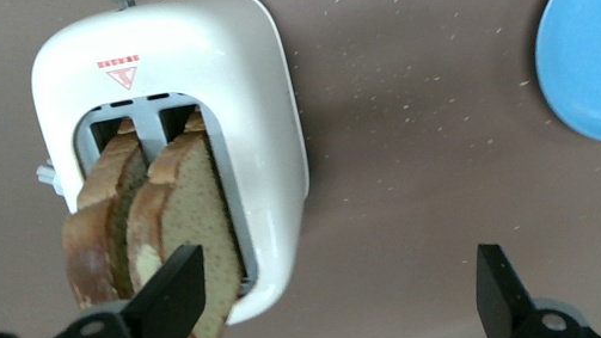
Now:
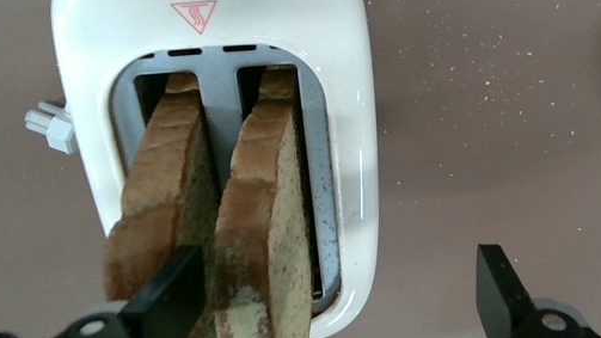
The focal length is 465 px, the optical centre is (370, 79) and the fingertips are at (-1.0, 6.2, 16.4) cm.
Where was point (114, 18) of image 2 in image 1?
[71, 86]
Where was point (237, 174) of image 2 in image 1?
[150, 179]
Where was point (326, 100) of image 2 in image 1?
[221, 127]
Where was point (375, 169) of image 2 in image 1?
[278, 177]
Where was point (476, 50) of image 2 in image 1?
[390, 81]
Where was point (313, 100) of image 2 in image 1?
[213, 128]
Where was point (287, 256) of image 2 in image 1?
[192, 234]
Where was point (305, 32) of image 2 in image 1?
[198, 82]
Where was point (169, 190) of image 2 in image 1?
[107, 191]
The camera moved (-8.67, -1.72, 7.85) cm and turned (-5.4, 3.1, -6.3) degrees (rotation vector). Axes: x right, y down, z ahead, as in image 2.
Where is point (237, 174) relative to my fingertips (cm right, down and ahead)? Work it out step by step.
In image 1: (150, 179)
Lens distortion: small
With the camera's turn undone = (150, 179) rotated by (5.4, -3.1, 6.3) degrees = (114, 110)
Shift in x = 114 - 237 = -123 px
Pixels from centre = 114 - 370 = -256 px
Depth = (focal length * move right - pixels from centre * move ahead) / shift = (465 * (-8.67) - (-256) * 7.85) / (-123) = (-4031.55 - (-2009.6)) / (-123) = -2021.95 / (-123) = 16.4 cm
Right of the camera = (x - centre x) * depth / focal length = (237 - 370) * 16.4 / 465 = -4.7 cm
Down from the camera = (y - centre y) * depth / focal length = (174 - 79) * 16.4 / 465 = 3.4 cm
Offset = (right, down, depth) - fingertips = (-4.7, 3.4, 16.4) - (-1.0, 6.2, 16.4) = (-3.7, -2.8, 0.0) cm
Would closing now pinch that exact spot? no
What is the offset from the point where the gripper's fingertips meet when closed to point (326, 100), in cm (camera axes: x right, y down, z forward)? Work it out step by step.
In image 1: (221, 127)
Lens distortion: small
With the camera's turn undone = (221, 127) rotated by (5.4, -3.1, 6.3) degrees = (191, 65)
Shift in x = 191 - 326 = -135 px
Pixels from centre = 191 - 370 = -179 px
Depth = (focal length * move right - pixels from centre * move ahead) / shift = (465 * (-8.67) - (-179) * 7.85) / (-135) = (-4031.55 - (-1405.15)) / (-135) = -2626.4 / (-135) = 19.5 cm
Right of the camera = (x - centre x) * depth / focal length = (326 - 370) * 19.5 / 465 = -1.8 cm
Down from the camera = (y - centre y) * depth / focal length = (100 - 79) * 19.5 / 465 = 0.9 cm
Offset = (right, down, depth) - fingertips = (-1.8, 0.9, 19.5) - (-1.0, 6.2, 16.4) = (-0.8, -5.3, 3.1) cm
Would closing now pinch that exact spot? no
